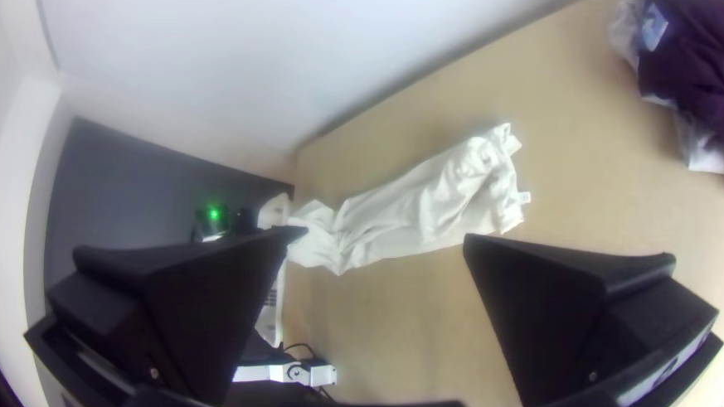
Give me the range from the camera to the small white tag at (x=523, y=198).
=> 35.4 cm
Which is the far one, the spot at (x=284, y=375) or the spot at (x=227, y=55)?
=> the spot at (x=227, y=55)
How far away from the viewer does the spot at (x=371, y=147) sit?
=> 66.8 cm
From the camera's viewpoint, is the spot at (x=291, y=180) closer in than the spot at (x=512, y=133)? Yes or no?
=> no
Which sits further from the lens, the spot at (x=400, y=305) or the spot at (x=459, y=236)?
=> the spot at (x=400, y=305)
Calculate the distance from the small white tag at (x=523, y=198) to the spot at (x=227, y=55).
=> 81.1 cm
